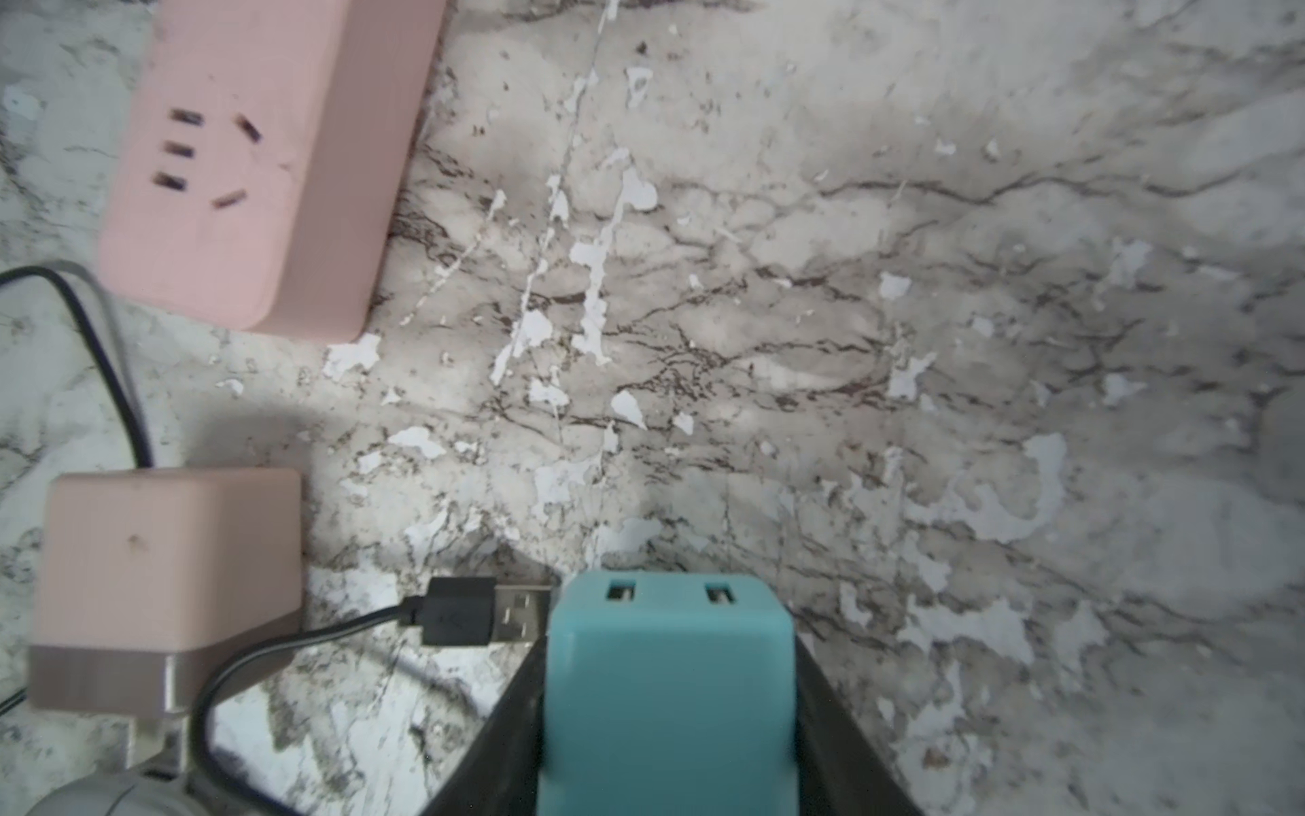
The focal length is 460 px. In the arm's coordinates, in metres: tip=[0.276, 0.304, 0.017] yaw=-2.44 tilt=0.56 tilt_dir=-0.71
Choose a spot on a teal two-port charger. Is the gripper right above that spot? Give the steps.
Teal two-port charger: pixel (667, 721)
Where the gripper would land: (658, 666)
Gap right in the picture ~ 0.004 m
Gap up in the picture ~ 0.003 m
Picture right, in the arm's axes = (cos(yaw), sin(yaw)) = (cos(-2.44), sin(-2.44)) = (-0.764, -0.645)
Picture up, in the arm's axes = (-sin(yaw), cos(yaw)) = (0.645, -0.764)
Move = gap right * picture right + gap up * picture up = 0.004 * (-0.764, -0.645) + 0.003 * (0.645, -0.764) = (-0.001, -0.005) m
New position = tip + move = (0.276, 0.304) + (-0.001, -0.005) = (0.275, 0.299) m
Length of the move = sqrt((-0.001)**2 + (-0.005)**2) = 0.005 m
Lined up (within 0.02 m)? 0.005 < 0.02, so yes
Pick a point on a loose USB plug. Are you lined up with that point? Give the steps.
Loose USB plug: pixel (486, 610)
Where the gripper would land: (658, 666)
Gap right in the picture ~ -0.038 m
Gap up in the picture ~ 0.008 m
Picture right, in the arm's axes = (cos(yaw), sin(yaw)) = (cos(-2.44), sin(-2.44)) = (-0.764, -0.645)
Picture up, in the arm's axes = (-sin(yaw), cos(yaw)) = (0.645, -0.764)
Move = gap right * picture right + gap up * picture up = -0.038 * (-0.764, -0.645) + 0.008 * (0.645, -0.764) = (0.034, 0.018) m
New position = tip + move = (0.276, 0.304) + (0.034, 0.018) = (0.310, 0.322) m
Length of the move = sqrt(0.034**2 + 0.018**2) = 0.038 m
Lined up (within 0.02 m)? 0.038 >= 0.02, so no
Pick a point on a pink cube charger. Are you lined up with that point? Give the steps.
Pink cube charger: pixel (170, 585)
Where the gripper would land: (658, 666)
Gap right in the picture ~ -0.095 m
Gap up in the picture ~ 0.016 m
Picture right, in the arm's axes = (cos(yaw), sin(yaw)) = (cos(-2.44), sin(-2.44)) = (-0.764, -0.645)
Picture up, in the arm's axes = (-sin(yaw), cos(yaw)) = (0.645, -0.764)
Move = gap right * picture right + gap up * picture up = -0.095 * (-0.764, -0.645) + 0.016 * (0.645, -0.764) = (0.083, 0.049) m
New position = tip + move = (0.276, 0.304) + (0.083, 0.049) = (0.359, 0.353) m
Length of the move = sqrt(0.083**2 + 0.049**2) = 0.096 m
Lined up (within 0.02 m)? 0.096 >= 0.02, so no
